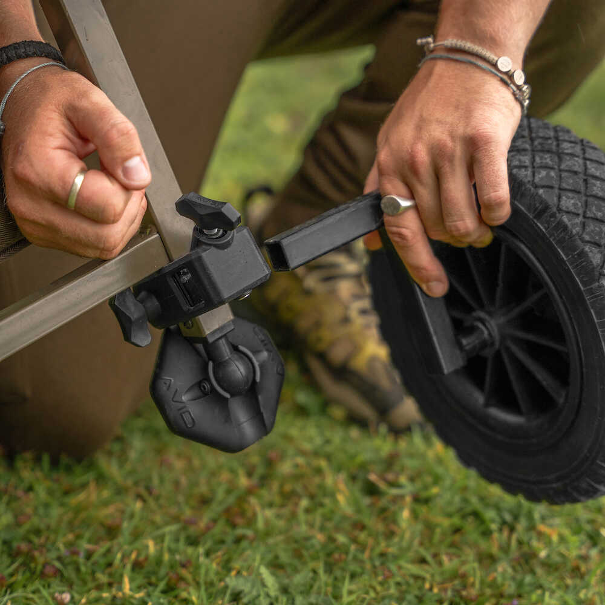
Give the true size of the black plastic wheel rim at x=520, y=344 along its longest axis.
a) 3 cm b) 13 cm c) 6 cm d) 1 cm
Answer:
b
Longest visible extent of the silver ring on finger at x=75, y=189? Roughly is fine.
Answer:
2 cm.
In actual size, not how it looks in the picture, is the wheel spoke at x=519, y=384 or the beaded bracelet at x=490, y=58 bigger?
a) the beaded bracelet b) the wheel spoke
Answer:
a
